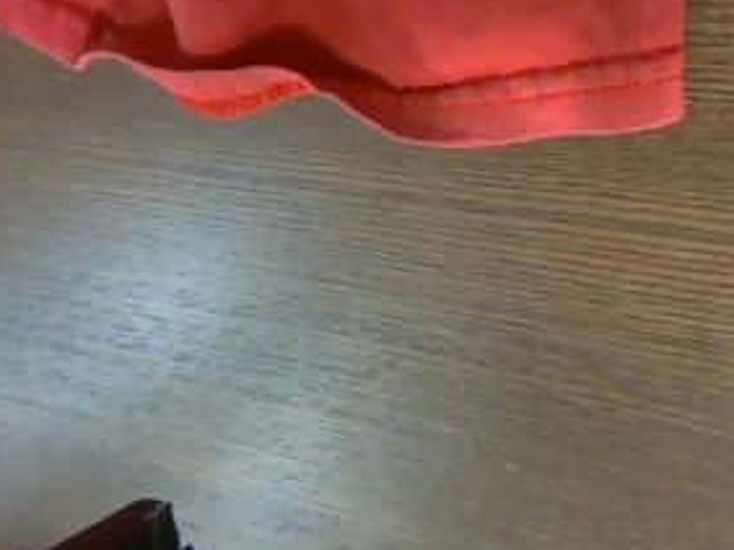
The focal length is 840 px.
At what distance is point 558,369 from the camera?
20.7 cm

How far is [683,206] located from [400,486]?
0.120 metres

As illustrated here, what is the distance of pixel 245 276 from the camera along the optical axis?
0.253 metres

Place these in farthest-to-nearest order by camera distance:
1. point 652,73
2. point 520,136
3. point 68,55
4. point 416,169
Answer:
point 68,55
point 416,169
point 520,136
point 652,73

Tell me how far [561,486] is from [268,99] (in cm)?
12.2

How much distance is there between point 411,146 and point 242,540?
154 mm

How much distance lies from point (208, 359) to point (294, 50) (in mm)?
108

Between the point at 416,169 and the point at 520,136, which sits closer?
the point at 520,136

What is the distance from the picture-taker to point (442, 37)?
0.621ft

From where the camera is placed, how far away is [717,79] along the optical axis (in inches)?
6.41

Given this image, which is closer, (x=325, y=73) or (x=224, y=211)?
(x=325, y=73)

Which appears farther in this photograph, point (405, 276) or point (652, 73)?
point (405, 276)

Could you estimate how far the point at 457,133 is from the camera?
19.2cm

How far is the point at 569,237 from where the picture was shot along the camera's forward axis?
0.634 feet

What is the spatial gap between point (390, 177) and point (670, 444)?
96mm

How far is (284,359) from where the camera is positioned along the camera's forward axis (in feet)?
0.839

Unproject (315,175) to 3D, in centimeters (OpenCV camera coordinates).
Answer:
(-1.3, -2.6, 22.7)

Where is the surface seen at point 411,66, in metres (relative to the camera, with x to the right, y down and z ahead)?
(0.011, -0.049, 0.196)

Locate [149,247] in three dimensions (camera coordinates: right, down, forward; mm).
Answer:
(-63, -9, 270)

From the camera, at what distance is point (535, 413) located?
0.215m

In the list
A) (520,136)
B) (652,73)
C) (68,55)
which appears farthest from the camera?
(68,55)

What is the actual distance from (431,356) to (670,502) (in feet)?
0.235

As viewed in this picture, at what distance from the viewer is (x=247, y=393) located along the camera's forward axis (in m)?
0.269
